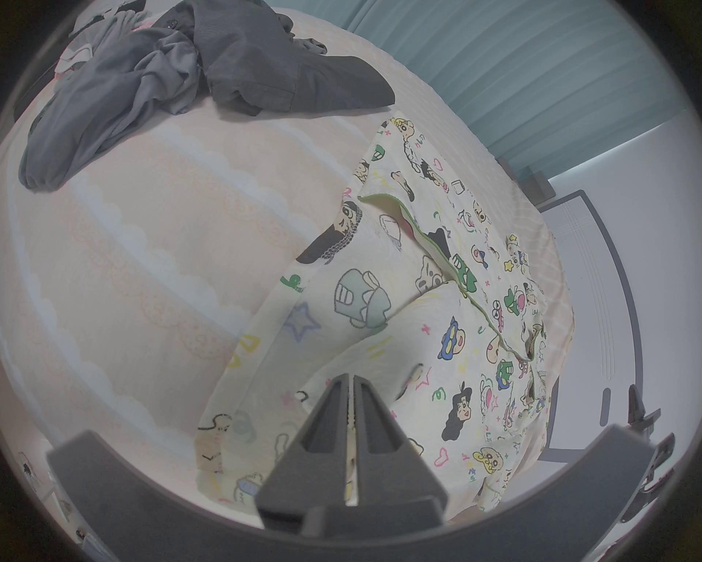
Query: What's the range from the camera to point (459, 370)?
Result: 17.3 centimeters
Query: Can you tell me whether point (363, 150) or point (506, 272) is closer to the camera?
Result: Point (363, 150)
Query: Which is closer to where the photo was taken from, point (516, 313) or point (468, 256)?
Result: Point (468, 256)
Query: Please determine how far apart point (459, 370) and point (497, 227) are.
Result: 37.2 centimeters
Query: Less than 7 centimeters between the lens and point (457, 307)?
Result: No
